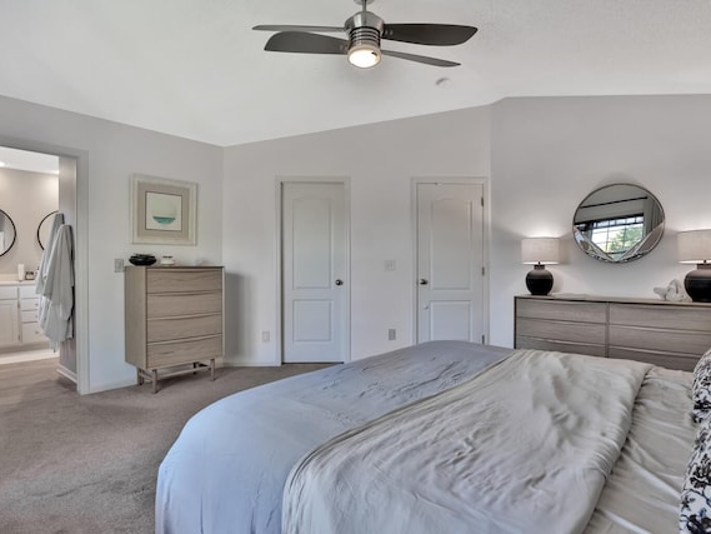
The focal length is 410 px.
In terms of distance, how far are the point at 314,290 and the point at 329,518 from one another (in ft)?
11.3

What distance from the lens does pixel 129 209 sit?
3542 millimetres

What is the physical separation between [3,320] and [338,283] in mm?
3937

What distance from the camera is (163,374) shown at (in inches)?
144

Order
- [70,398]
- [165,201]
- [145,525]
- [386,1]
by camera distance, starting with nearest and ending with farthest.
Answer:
[145,525]
[386,1]
[70,398]
[165,201]

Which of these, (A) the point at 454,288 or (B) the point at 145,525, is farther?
(A) the point at 454,288

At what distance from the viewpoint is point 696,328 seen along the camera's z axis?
2744 mm

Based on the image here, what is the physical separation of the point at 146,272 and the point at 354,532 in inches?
116

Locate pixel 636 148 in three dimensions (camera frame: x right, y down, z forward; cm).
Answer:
(229, -97, 334)

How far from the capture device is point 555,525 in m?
0.68

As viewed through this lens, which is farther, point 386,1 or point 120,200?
point 120,200

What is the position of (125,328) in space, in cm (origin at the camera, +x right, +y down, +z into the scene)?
(-198, 52, 349)

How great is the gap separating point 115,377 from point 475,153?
12.7 ft

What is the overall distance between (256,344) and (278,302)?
0.49 meters

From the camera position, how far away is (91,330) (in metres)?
3.33

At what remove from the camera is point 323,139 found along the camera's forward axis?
4.17m

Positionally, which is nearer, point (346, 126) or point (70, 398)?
point (70, 398)

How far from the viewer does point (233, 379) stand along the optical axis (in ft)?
12.0

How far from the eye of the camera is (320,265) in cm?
423

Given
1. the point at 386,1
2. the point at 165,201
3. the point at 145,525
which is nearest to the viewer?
the point at 145,525

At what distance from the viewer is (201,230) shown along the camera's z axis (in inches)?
160

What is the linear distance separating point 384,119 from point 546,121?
1508 millimetres

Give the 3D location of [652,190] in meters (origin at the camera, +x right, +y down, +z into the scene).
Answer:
(2.38, -0.61, 3.28)
